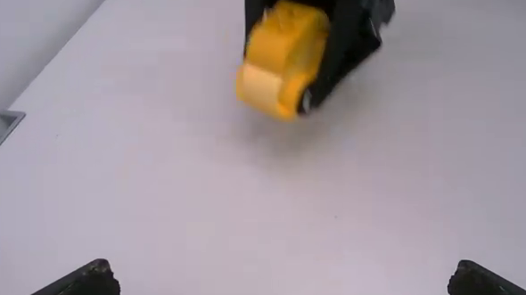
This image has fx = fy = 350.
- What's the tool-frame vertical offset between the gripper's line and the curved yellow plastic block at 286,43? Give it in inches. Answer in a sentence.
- The vertical component of the curved yellow plastic block at 286,43's offset from the gripper axis, in the wrist image, is 1.5 inches up.
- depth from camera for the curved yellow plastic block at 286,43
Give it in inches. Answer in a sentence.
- In camera coordinates, the curved yellow plastic block at 286,43 has a depth of 9.0 inches.
